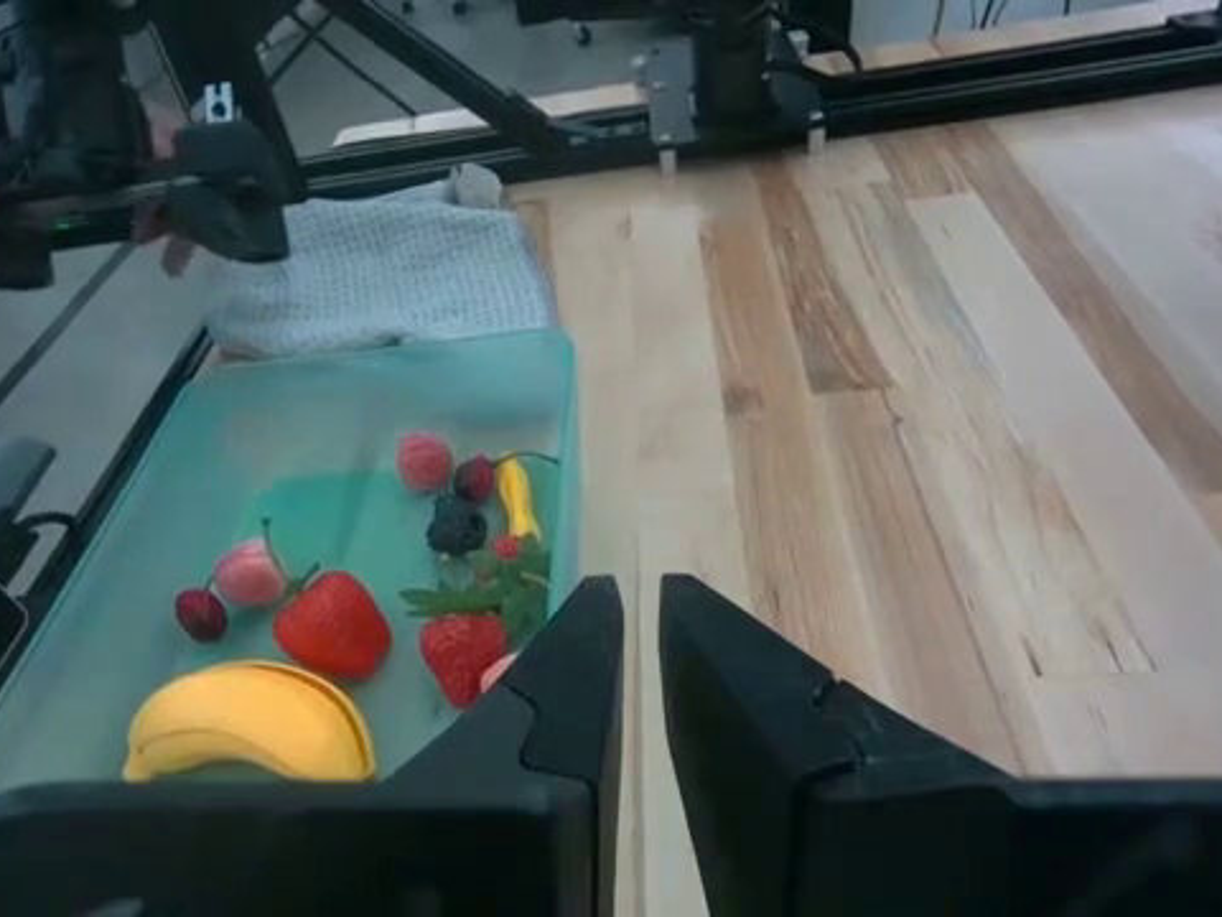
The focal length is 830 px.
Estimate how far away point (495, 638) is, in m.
0.261
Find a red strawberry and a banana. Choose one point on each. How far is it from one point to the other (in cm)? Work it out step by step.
Red strawberry: pixel (334, 635), depth ≈ 31.8 cm
Banana: pixel (255, 711), depth ≈ 29.2 cm
Offset across the image ≈ 3.0 cm
Depth offset = 31.8 − 29.2 = 2.6 cm
Distance = √(offset across the image² + depth offset²) = √(3.0² + 2.6²) = 4.0 cm
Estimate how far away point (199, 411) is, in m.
0.392
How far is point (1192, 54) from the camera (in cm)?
57.9
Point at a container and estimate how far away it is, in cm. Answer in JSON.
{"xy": [283, 429], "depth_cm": 41.4}
